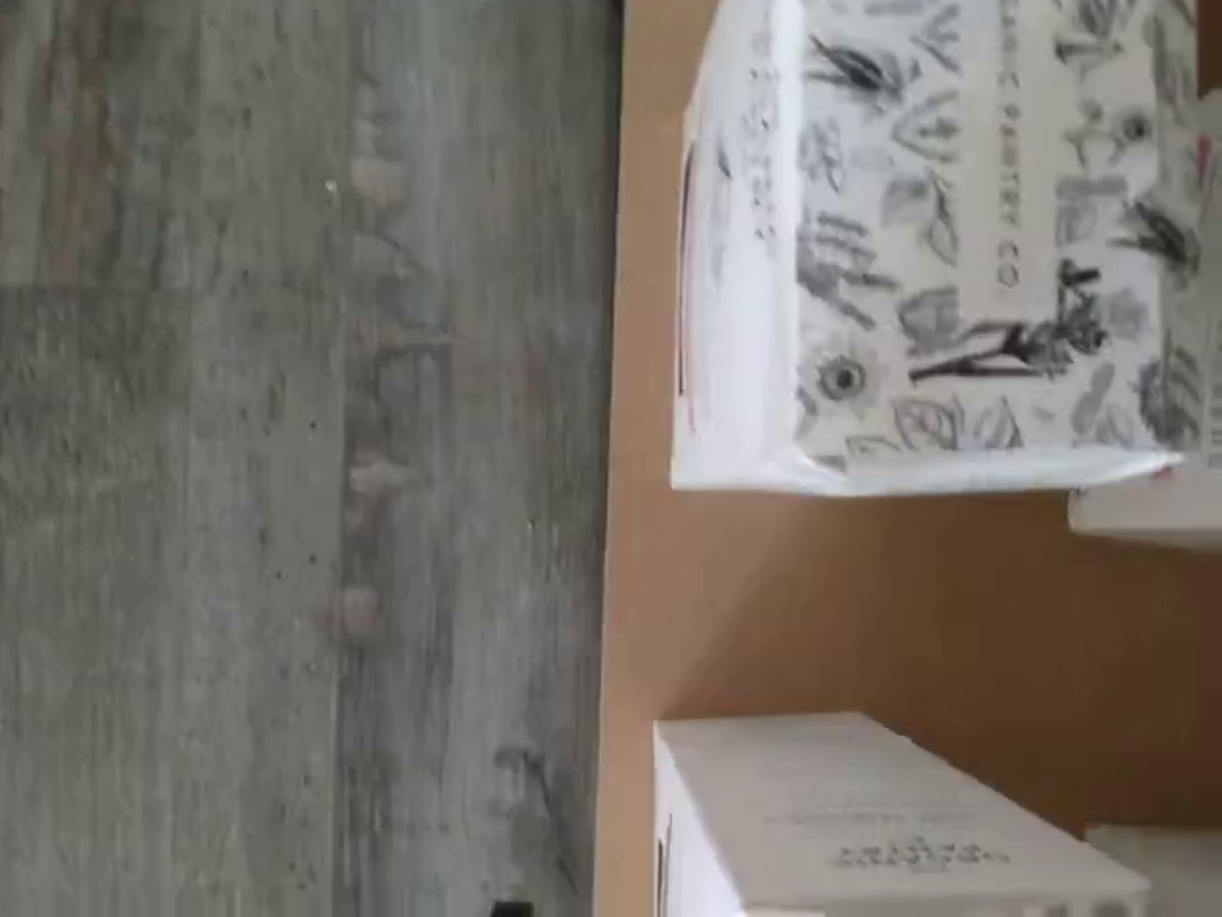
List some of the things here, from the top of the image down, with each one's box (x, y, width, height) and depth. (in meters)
1. white patterned box: [672, 0, 531, 495], 0.176 m
2. brown cardboard box: [596, 0, 626, 917], 0.358 m
3. white box: [1069, 94, 153, 454], 0.294 m
4. white box: [655, 714, 493, 203], 0.224 m

